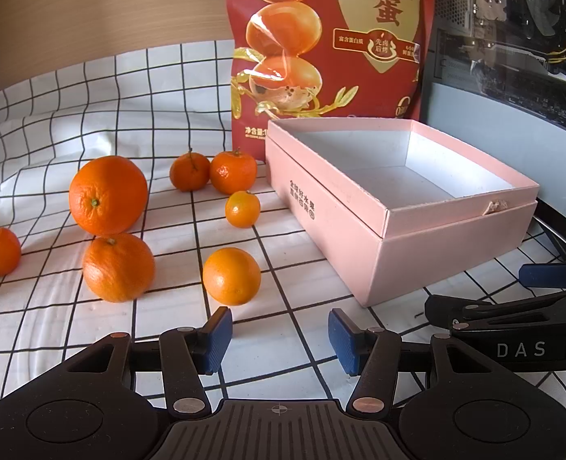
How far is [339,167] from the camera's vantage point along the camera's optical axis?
14.14 inches

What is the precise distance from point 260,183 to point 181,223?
0.107 meters

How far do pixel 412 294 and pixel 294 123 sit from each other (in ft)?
0.732

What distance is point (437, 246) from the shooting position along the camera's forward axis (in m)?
0.175

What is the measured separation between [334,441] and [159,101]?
0.441 m

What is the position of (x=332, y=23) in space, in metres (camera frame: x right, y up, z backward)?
(0.058, 0.240, -0.291)

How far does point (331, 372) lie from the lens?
0.472 ft

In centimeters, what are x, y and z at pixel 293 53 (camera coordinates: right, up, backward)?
(1.3, 20.4, -31.0)

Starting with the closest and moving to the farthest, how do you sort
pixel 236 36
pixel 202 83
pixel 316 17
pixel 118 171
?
pixel 118 171
pixel 316 17
pixel 236 36
pixel 202 83

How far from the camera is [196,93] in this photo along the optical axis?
39.1cm

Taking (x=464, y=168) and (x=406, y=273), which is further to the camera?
(x=464, y=168)

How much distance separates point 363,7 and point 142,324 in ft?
1.276

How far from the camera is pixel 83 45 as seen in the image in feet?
0.989

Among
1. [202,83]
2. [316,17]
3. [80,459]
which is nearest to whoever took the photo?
[80,459]

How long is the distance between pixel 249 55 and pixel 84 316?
1.073 ft

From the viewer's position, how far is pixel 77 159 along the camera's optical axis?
0.305 m

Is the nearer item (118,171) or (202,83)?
(118,171)

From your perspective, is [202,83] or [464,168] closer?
[464,168]

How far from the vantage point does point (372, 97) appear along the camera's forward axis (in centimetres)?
33.8

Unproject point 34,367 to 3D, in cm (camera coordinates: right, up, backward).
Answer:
(-15.2, -8.2, -12.5)

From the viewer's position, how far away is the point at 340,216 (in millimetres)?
189

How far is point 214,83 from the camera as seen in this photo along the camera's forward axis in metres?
0.391

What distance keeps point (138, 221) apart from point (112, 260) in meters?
0.116
